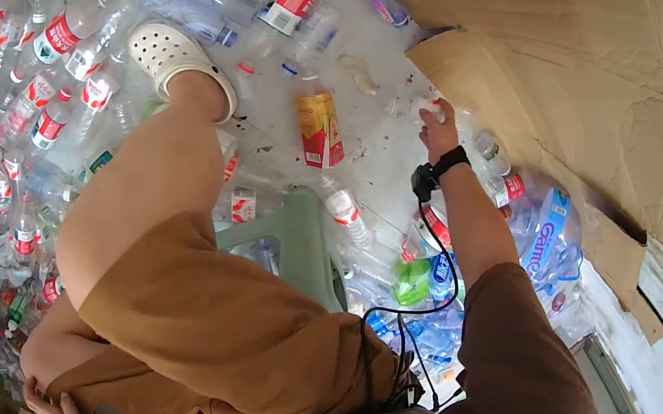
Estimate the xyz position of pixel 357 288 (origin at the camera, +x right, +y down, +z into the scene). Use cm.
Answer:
(7.5, 23.3, 88.3)

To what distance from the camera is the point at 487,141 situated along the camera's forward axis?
66.4 centimetres

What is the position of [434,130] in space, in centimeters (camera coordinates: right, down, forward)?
(17.8, -12.5, 51.1)

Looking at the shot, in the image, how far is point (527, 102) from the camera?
0.49 meters

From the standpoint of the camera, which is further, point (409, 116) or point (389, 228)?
point (389, 228)

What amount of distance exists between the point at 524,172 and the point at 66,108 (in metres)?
1.10

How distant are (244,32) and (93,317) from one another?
0.47 metres

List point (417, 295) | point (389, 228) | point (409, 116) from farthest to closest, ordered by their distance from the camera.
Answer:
point (417, 295)
point (389, 228)
point (409, 116)

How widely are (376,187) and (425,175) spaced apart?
242 millimetres

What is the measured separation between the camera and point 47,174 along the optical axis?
19.60 inches

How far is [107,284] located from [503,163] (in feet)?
2.66

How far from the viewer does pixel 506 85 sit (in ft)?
1.68

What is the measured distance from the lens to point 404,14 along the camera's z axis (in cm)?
47.1

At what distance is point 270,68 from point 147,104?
0.24 metres

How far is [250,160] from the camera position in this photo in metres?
0.61

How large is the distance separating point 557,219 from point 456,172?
43.1cm

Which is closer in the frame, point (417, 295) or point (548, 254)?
point (548, 254)

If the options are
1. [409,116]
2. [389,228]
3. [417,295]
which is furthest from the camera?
[417,295]

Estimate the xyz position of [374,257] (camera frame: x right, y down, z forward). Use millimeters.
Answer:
(115, 137, 833)

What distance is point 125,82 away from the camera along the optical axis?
0.47m

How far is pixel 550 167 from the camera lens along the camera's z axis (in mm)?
633

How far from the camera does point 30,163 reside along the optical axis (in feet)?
1.53
